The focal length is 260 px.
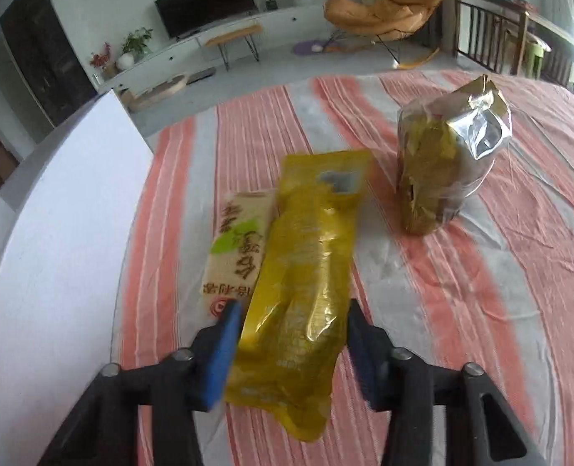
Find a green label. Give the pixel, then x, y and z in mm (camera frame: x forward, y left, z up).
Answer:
(233,236), at (146, 31, -2)

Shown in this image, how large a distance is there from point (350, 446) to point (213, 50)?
8.609 feet

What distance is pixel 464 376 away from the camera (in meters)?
0.06

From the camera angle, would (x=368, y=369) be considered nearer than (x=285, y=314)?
Yes

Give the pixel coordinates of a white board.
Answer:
(46, 245)

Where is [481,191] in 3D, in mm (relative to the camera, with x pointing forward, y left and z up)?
(145, -140, 31)

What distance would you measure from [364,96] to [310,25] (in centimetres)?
237.4

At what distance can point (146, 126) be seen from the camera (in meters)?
1.60

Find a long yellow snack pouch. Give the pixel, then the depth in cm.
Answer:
(304, 282), 11.4 cm

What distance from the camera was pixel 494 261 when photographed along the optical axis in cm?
11.7

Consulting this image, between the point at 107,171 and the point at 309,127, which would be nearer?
the point at 107,171

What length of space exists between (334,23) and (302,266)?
5.818 feet

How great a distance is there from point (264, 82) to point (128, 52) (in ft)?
5.33

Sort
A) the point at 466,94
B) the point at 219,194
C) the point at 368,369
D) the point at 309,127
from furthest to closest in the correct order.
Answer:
1. the point at 309,127
2. the point at 219,194
3. the point at 466,94
4. the point at 368,369

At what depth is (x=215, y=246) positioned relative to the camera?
145 mm

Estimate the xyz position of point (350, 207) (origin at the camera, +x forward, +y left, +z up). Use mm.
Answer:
(141, -36, 14)

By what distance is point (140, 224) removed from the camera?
0.20 metres

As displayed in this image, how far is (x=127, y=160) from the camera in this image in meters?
0.20

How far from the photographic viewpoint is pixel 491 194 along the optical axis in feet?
0.46

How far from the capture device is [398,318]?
11.6 centimetres
